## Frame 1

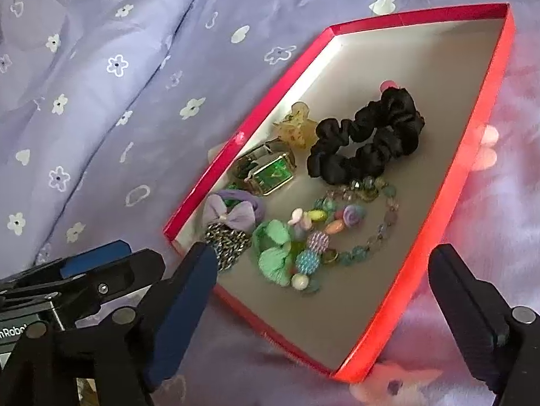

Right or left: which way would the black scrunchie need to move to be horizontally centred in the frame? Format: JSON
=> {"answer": "left"}
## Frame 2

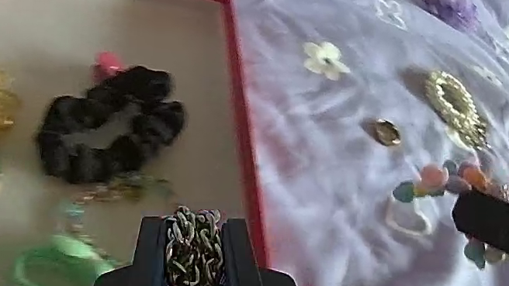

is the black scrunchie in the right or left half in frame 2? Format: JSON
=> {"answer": "left"}
